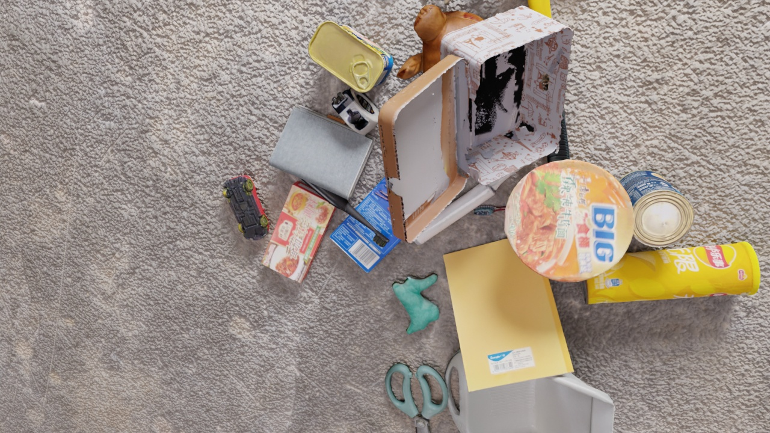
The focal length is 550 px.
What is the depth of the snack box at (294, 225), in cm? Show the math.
Opposite edges: (315, 193), (280, 274)
Real span parallel to the image plane ≈ 14.1 cm
Span in pixels = √((315 − 280)² + (274 − 193)²) = 88 px
Distance from the camera = focal length × real span ÷ span in pixels = 550 × 14.1 ÷ 88 = 88.1 cm
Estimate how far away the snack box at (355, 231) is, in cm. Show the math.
Opposite edges: (385, 181), (330, 238)
Real span parallel to the image plane ≈ 12.1 cm
Span in pixels = √((385 − 330)² + (238 − 181)²) = 79 px
Distance from the camera = focal length × real span ÷ span in pixels = 550 × 12.1 ÷ 79 = 84.2 cm
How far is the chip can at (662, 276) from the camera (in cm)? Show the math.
Opposite edges: (585, 281), (760, 270)
Real span parallel to the image plane ≈ 24.1 cm
Span in pixels = √((760 − 585)² + (281 − 270)²) = 175 px
Distance from the camera = focal length × real span ÷ span in pixels = 550 × 24.1 ÷ 175 = 75.7 cm
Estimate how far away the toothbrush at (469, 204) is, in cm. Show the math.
Opposite edges: (414, 242), (512, 173)
Real span parallel to the image plane ≈ 17.4 cm
Span in pixels = √((512 − 414)² + (242 − 173)²) = 120 px
Distance from the camera = focal length × real span ÷ span in pixels = 550 × 17.4 ÷ 120 = 79.8 cm
